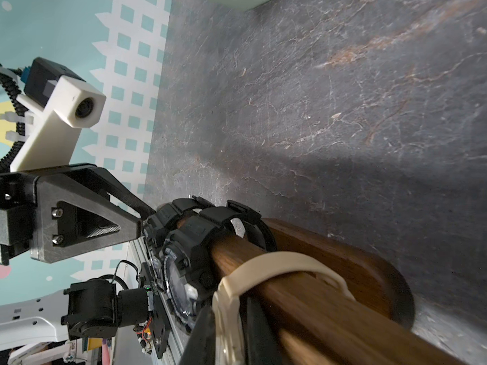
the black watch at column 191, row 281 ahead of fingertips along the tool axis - 1.1 inches.
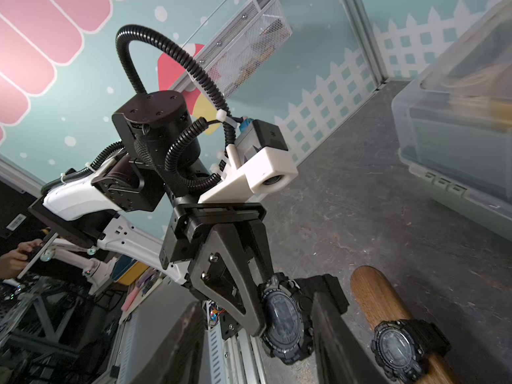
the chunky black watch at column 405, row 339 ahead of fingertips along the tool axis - 3.5 inches.
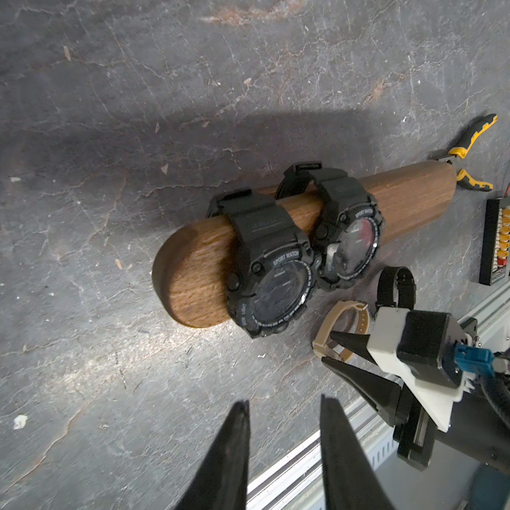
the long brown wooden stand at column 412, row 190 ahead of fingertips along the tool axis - 6.0 inches.
